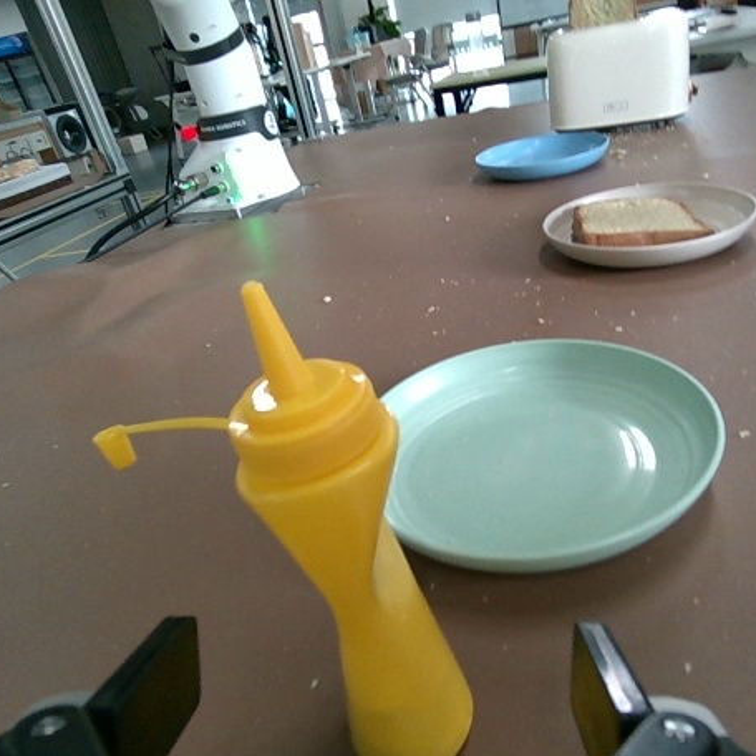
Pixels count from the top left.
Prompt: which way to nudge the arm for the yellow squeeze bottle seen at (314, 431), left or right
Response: Looks like left.

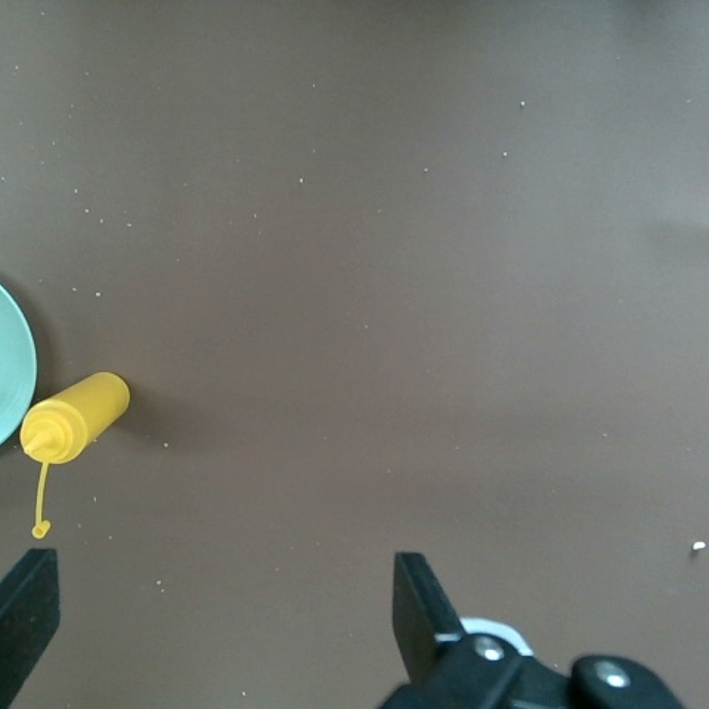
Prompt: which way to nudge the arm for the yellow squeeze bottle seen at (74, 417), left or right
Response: Looks like left.

